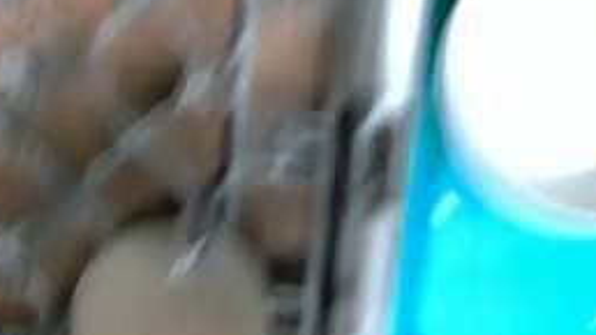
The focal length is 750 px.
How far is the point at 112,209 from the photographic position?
12.07 inches

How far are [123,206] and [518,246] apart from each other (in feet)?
0.552

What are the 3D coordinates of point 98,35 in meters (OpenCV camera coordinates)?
(-0.076, -0.050, 0.291)

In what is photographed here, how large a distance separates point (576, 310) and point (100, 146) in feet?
0.712

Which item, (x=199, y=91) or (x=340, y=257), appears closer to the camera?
(x=340, y=257)

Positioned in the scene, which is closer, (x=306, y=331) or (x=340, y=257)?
(x=340, y=257)

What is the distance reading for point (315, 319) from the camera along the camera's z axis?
314 mm

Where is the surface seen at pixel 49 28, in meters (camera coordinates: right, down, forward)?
(-0.094, -0.053, 0.290)

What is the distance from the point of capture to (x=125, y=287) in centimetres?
26.1

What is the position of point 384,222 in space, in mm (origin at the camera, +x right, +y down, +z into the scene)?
(25, 16, 218)

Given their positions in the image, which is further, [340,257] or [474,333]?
[474,333]

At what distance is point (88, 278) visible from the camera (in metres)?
0.283

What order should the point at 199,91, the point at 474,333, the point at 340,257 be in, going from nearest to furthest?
the point at 340,257 → the point at 199,91 → the point at 474,333

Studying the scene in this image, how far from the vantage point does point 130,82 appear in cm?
29.6

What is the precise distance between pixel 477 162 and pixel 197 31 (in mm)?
118

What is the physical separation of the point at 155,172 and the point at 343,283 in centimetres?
9.8

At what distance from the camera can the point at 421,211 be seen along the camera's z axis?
0.320 meters

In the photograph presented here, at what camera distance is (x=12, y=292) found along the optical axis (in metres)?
0.307

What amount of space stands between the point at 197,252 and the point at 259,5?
0.319 ft

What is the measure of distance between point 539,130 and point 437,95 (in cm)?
4.5

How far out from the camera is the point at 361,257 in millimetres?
221

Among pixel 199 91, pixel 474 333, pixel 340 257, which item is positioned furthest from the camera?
pixel 474 333

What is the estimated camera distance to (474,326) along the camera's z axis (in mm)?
331
